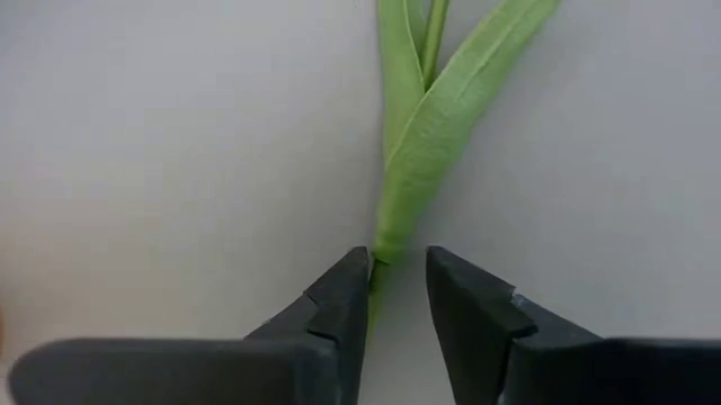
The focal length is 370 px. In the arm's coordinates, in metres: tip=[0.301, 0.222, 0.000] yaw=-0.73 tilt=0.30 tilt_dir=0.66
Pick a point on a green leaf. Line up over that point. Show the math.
Green leaf: at (424, 152)
Where the gripper would land: (397, 269)
Gap right in the picture ≈ 0.005 m
Gap up in the picture ≈ 0.034 m
Picture right, in the arm's axes = (cos(yaw), sin(yaw)) = (cos(-0.73), sin(-0.73)) = (0.745, -0.667)
Picture up, in the arm's axes = (-sin(yaw), cos(yaw)) = (0.667, 0.745)
Move = gap right * picture right + gap up * picture up = 0.005 * (0.745, -0.667) + 0.034 * (0.667, 0.745) = (0.026, 0.022) m
Goal = tip + move = (0.301, 0.222) + (0.026, 0.022) = (0.327, 0.244) m
Length of the move = sqrt(0.026^2 + 0.022^2) = 0.034 m
Lined up before moving (within 0.02 m)? 0.034 >= 0.02, so no
